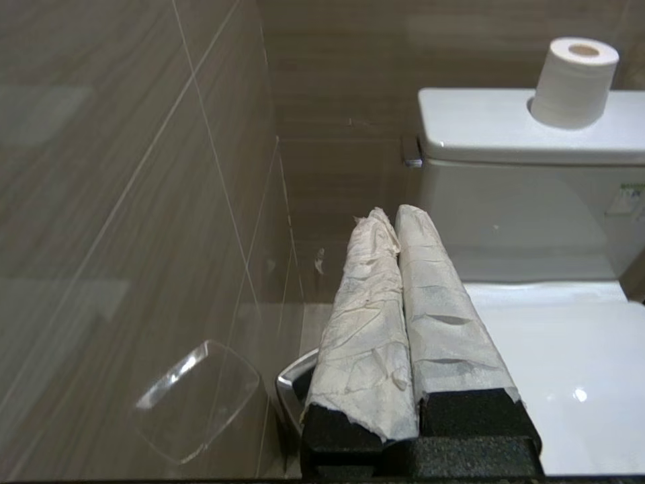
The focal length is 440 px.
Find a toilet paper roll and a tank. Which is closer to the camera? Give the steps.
Toilet paper roll: pixel (575, 81), depth ≈ 59.7 cm
Tank: pixel (545, 195), depth ≈ 66.7 cm
Comparison: 59.7 < 66.7
Closer to the camera: toilet paper roll
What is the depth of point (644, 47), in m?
0.754
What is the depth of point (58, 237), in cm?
24.2
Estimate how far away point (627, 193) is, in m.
0.667
